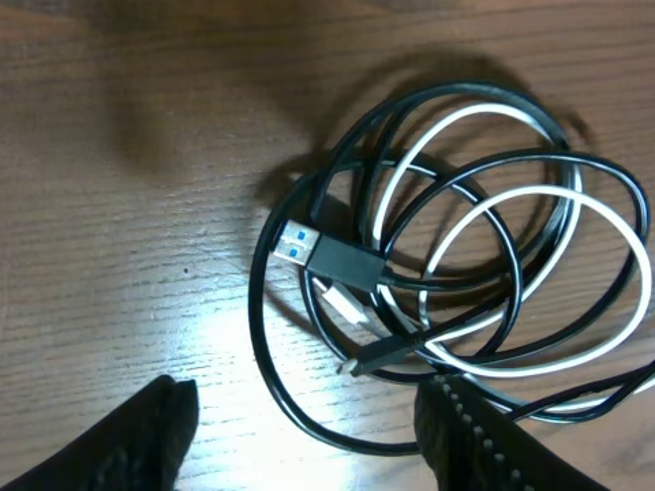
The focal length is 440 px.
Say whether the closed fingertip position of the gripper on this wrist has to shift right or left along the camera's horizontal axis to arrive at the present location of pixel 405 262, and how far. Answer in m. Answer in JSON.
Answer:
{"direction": "right", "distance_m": 0.035}

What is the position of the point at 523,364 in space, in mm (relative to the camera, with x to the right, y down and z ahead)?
(90, 55, 207)

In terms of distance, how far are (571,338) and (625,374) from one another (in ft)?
0.157

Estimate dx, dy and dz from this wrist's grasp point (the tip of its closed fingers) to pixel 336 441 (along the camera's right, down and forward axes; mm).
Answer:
(8, 46, 85)

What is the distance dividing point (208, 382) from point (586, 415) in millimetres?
173

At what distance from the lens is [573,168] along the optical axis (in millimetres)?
175

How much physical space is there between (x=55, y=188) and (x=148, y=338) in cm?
6.0

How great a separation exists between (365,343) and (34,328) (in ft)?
0.396

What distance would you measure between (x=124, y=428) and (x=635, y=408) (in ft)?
0.852

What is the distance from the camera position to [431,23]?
15.0cm

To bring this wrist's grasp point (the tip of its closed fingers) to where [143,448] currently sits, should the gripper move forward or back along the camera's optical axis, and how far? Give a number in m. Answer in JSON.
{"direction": "back", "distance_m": 0.022}

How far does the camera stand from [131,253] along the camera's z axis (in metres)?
0.147

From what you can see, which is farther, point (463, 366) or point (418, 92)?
point (463, 366)

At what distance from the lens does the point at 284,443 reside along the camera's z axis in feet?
0.610

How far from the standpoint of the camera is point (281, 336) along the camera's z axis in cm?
17.1

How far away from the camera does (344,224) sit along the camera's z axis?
0.164m

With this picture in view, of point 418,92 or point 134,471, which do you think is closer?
point 134,471

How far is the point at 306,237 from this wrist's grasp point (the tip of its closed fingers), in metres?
0.067

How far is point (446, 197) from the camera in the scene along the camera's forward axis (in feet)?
0.560

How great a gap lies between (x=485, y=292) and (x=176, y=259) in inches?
4.91

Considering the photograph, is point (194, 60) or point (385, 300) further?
point (385, 300)

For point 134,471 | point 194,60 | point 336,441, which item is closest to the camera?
point 134,471

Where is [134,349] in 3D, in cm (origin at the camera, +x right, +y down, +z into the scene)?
(-7.0, 3.8, 15.7)

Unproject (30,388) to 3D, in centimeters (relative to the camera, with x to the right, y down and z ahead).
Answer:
(-10.6, 5.1, 15.2)

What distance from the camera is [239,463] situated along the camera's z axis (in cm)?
18.3

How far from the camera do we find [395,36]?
0.149 meters

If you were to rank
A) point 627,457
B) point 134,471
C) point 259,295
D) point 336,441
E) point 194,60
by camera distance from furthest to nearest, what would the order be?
point 627,457 > point 336,441 > point 259,295 > point 194,60 > point 134,471
